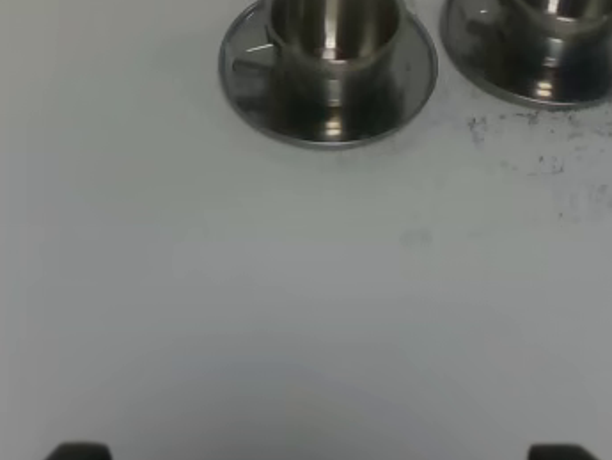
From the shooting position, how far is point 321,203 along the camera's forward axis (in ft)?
1.207

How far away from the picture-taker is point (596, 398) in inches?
12.91

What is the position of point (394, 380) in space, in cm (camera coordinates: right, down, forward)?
(2.7, 4.6, 33.1)

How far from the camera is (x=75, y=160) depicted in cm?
37.7

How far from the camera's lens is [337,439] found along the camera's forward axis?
1.050ft

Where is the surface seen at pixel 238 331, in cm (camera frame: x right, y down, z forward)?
(-2.1, 3.2, 34.0)

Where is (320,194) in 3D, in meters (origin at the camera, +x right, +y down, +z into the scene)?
(0.005, -0.012, 0.370)

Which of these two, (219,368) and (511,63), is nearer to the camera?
(219,368)

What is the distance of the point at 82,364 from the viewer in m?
0.333

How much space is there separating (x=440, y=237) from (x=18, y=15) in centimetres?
18.6

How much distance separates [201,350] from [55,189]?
8.2cm

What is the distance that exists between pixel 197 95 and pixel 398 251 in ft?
0.321

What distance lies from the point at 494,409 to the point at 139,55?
0.187 m

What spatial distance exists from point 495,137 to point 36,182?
16.2 centimetres

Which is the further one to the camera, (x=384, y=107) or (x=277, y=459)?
(x=384, y=107)

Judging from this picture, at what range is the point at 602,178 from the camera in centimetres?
37.4

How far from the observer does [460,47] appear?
402 mm

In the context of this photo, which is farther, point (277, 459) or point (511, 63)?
point (511, 63)

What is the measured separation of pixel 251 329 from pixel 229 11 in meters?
0.141

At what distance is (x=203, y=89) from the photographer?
1.298 feet

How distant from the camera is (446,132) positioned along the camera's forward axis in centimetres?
38.5
